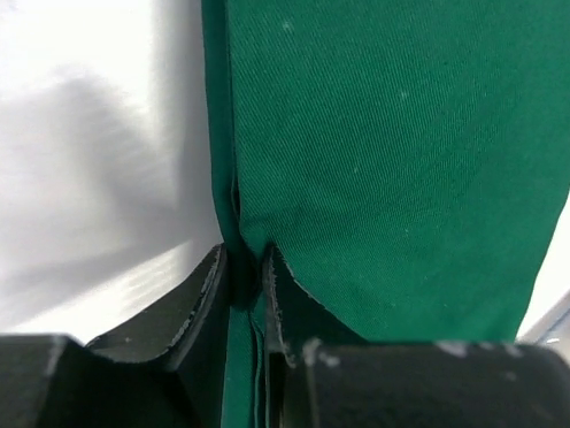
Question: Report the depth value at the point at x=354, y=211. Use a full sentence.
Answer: Measured from the camera, the point at x=354, y=211 is 17.4 centimeters away.

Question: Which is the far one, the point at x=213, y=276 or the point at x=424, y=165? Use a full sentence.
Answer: Looking at the point at x=213, y=276 and the point at x=424, y=165, the one further back is the point at x=424, y=165.

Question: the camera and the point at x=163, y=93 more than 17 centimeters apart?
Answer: no

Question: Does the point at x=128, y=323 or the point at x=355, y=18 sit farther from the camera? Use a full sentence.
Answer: Of the point at x=128, y=323 and the point at x=355, y=18, the one with the larger depth is the point at x=355, y=18.

